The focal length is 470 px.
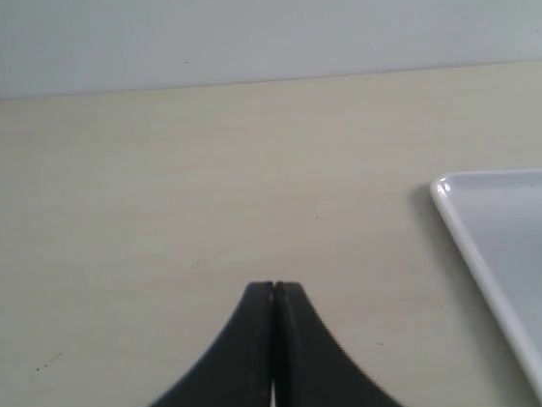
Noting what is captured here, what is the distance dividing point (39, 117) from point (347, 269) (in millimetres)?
443

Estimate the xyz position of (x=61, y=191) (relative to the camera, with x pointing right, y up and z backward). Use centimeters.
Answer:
(-20.2, 1.1, -46.3)

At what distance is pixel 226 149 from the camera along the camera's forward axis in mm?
519

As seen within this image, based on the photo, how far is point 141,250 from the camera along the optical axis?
0.391 meters

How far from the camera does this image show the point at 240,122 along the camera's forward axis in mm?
571

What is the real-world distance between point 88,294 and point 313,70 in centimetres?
44.5

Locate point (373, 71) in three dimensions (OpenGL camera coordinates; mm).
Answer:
(146, 189, -675)

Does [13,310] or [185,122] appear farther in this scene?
[185,122]

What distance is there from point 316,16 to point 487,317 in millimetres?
440

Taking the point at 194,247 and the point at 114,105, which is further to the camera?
the point at 114,105

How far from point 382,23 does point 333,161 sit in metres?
0.257

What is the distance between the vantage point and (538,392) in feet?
0.922

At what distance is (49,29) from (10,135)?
144 millimetres

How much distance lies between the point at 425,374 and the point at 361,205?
171 millimetres

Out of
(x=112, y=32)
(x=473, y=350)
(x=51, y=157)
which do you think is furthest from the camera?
(x=112, y=32)

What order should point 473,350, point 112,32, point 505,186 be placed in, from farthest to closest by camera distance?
point 112,32 → point 505,186 → point 473,350

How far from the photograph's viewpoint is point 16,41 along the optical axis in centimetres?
59.9

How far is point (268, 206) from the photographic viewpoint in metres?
0.434

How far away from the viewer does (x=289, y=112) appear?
58.5 cm

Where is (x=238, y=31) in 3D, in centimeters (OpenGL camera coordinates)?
(-4.3, 22.5, -61.8)

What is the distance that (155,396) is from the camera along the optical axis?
28.9 cm

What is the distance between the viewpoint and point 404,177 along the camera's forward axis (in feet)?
1.520

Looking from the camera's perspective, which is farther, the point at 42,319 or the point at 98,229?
the point at 98,229
